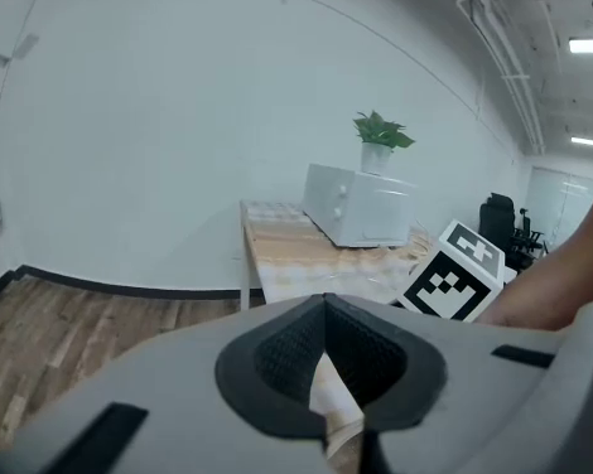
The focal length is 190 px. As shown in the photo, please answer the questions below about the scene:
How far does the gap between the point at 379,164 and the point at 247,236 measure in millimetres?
499

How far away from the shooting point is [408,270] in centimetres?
52.2

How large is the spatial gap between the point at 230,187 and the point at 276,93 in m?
0.609

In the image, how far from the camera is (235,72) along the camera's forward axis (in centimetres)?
79.0

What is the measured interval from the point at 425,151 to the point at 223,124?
172.9 cm

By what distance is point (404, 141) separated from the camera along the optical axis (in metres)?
0.492

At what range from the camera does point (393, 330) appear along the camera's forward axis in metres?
0.065

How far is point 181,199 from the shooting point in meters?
1.000

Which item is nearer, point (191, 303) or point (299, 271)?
point (299, 271)

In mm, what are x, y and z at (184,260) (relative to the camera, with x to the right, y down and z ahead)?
(-702, 162, 1148)

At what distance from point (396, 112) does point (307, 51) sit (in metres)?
0.847

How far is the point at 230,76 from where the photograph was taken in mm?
792

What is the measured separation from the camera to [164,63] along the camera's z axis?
655 mm

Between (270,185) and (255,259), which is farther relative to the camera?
(270,185)

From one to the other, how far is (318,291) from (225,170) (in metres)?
0.902

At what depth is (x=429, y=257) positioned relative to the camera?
5.18 inches

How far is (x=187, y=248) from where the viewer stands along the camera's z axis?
1126 millimetres

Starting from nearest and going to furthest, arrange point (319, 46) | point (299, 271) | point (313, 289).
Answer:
point (313, 289) → point (299, 271) → point (319, 46)

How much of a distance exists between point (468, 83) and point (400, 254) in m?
2.583

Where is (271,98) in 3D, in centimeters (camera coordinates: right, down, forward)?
(-16.0, -77.7, 91.2)

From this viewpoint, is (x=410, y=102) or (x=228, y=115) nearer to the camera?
(x=228, y=115)

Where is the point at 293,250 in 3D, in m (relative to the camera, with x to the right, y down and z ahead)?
(-0.009, 0.039, 0.560)

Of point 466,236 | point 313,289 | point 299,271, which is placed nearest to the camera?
point 466,236
